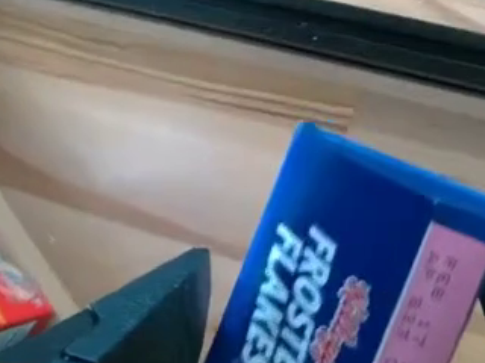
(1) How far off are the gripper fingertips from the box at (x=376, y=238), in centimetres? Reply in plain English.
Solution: About 2.1 cm straight-line.
